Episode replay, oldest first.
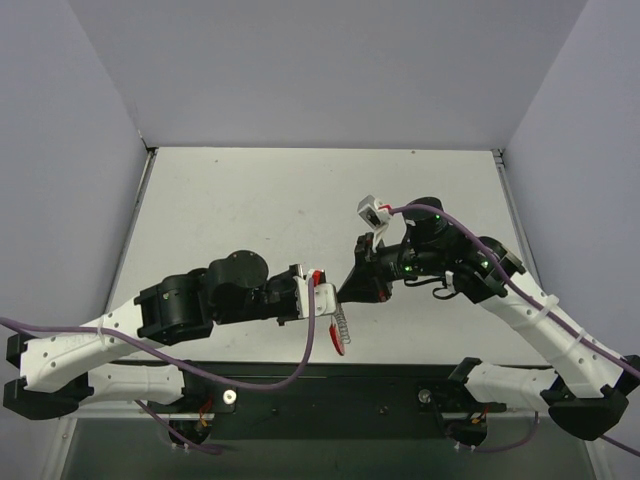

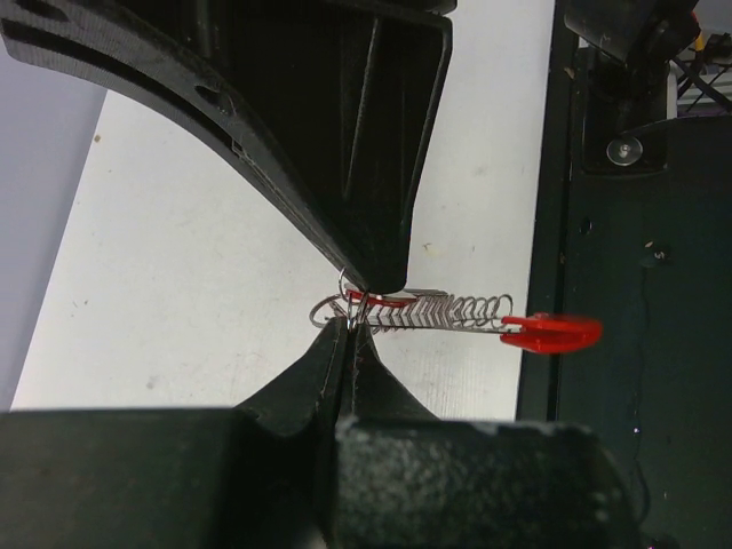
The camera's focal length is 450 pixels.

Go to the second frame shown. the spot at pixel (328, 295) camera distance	20.1 inches
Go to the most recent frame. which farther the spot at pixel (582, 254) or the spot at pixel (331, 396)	the spot at pixel (582, 254)
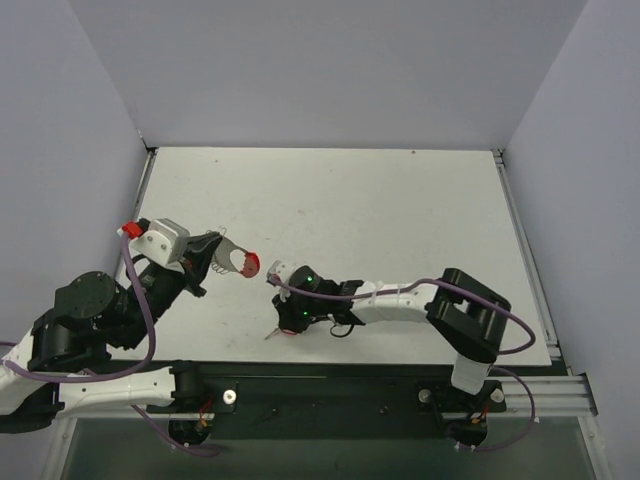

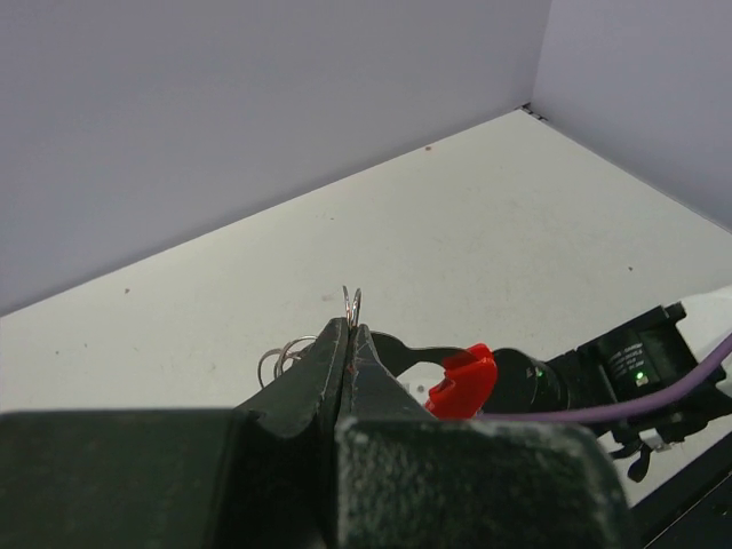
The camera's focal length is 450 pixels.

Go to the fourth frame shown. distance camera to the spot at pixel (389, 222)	31.5 inches
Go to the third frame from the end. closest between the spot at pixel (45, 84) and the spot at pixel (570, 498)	the spot at pixel (570, 498)
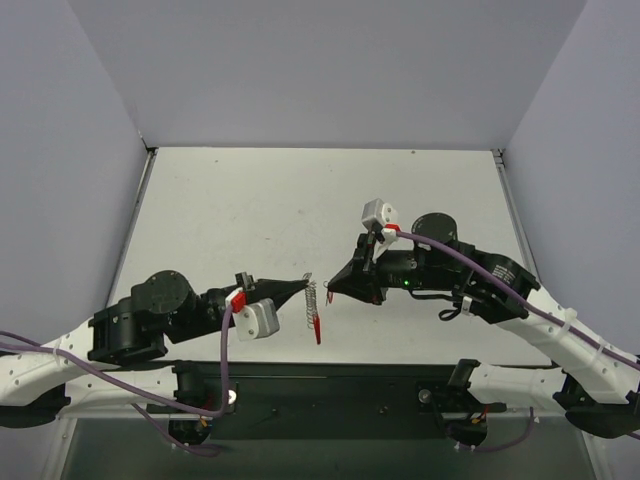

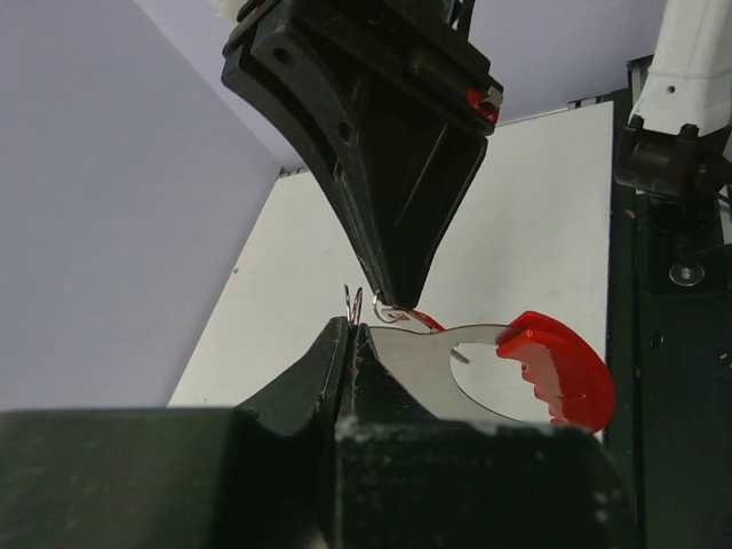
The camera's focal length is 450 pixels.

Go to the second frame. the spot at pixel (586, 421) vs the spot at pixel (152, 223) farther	the spot at pixel (152, 223)
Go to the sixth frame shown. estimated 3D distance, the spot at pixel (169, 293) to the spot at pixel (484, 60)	30.4 inches
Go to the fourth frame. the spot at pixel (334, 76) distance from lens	29.4 inches
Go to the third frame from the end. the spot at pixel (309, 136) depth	31.5 inches
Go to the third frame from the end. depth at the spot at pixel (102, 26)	21.5 inches
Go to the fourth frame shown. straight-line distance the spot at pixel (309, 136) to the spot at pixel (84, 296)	18.4 inches
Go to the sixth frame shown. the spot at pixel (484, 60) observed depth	6.8 inches
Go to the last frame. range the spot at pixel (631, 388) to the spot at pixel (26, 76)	34.8 inches
